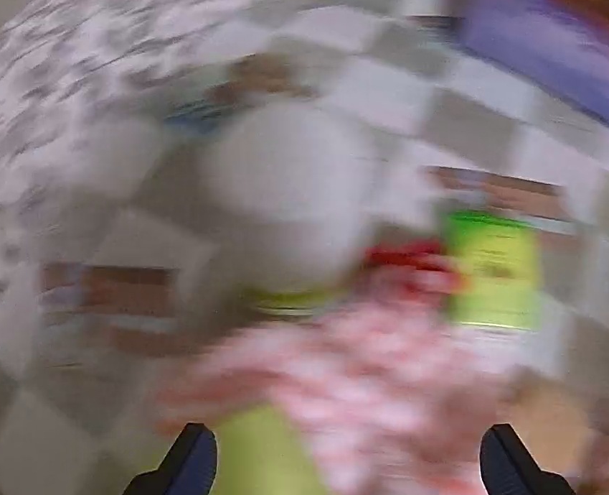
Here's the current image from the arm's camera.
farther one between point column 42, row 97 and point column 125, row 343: point column 42, row 97
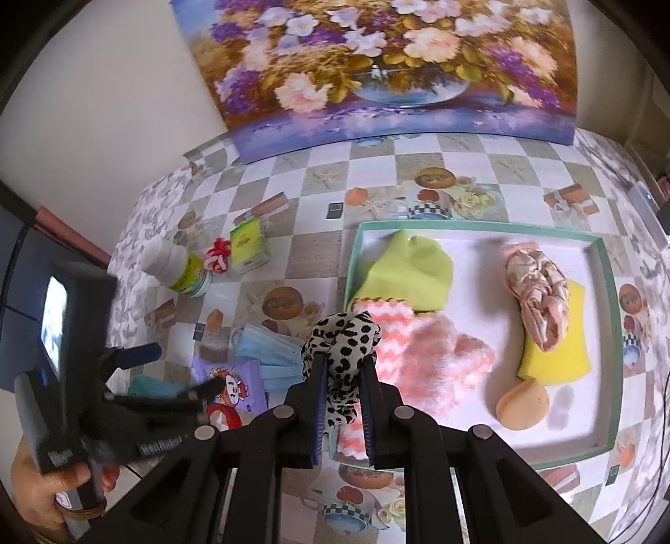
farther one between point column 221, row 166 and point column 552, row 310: point column 221, row 166
